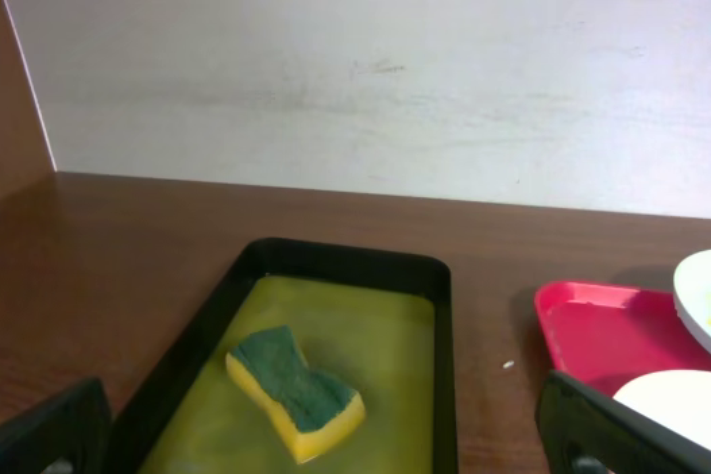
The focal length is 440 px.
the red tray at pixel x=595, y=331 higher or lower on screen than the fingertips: Higher
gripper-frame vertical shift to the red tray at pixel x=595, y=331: Down 16cm
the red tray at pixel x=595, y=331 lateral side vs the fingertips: Right
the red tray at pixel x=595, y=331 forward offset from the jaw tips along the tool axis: 23cm
